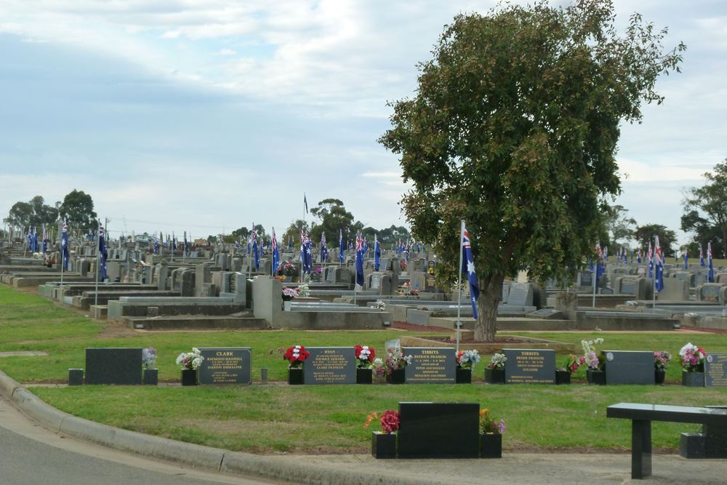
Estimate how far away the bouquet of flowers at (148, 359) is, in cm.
1432.8
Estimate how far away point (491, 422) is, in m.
9.90
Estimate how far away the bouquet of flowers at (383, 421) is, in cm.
965.6
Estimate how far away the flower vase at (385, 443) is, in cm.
962.5
